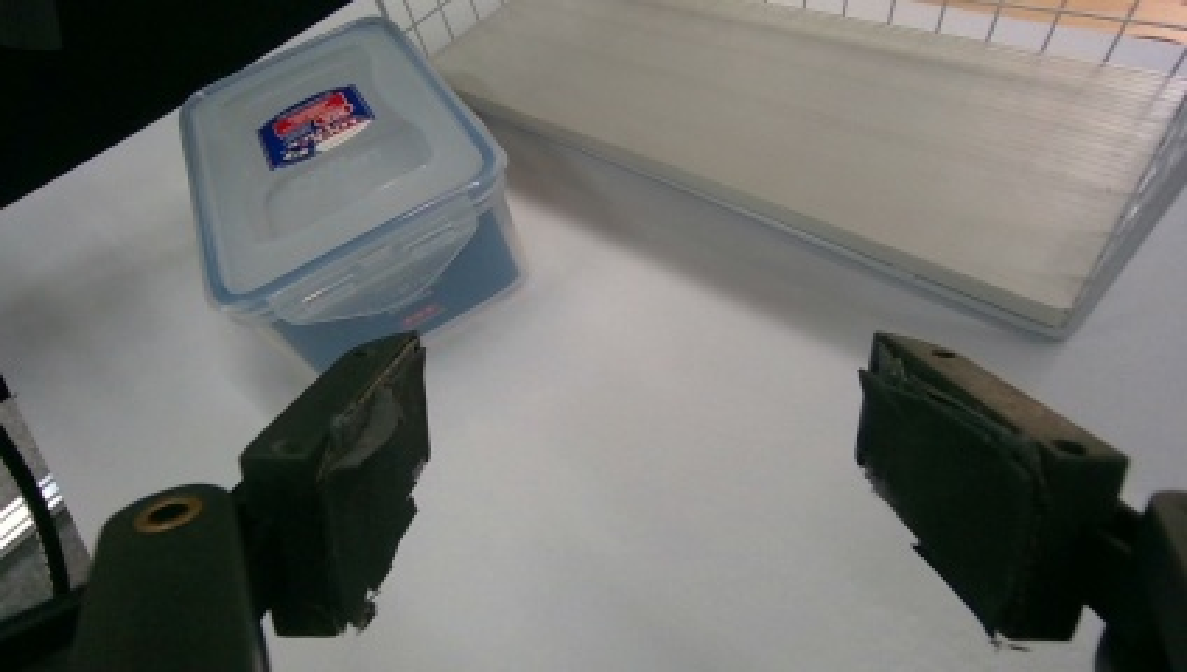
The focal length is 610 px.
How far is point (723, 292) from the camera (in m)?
0.266
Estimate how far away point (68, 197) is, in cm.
41.8
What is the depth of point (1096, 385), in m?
0.210
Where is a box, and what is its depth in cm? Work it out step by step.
Pixel: (348, 180)
Endpoints: (204, 256), (489, 134)
Apparent size = sqrt((489 - 204)**2 + (256 - 134)**2) = 310 px
Actual size ~ 12.4 cm
Distance = focal length * actual size / apparent size = 610 * 12.4 / 310 = 24.4 cm
